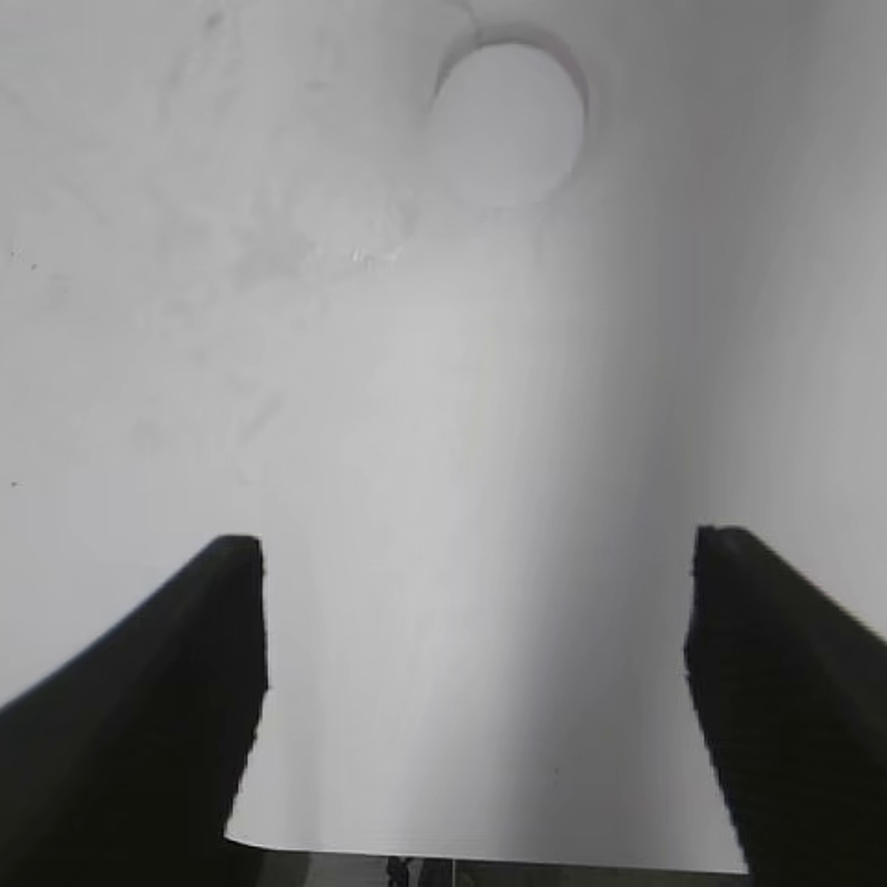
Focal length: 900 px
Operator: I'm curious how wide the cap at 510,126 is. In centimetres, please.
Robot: Best guess: 3.9 cm.
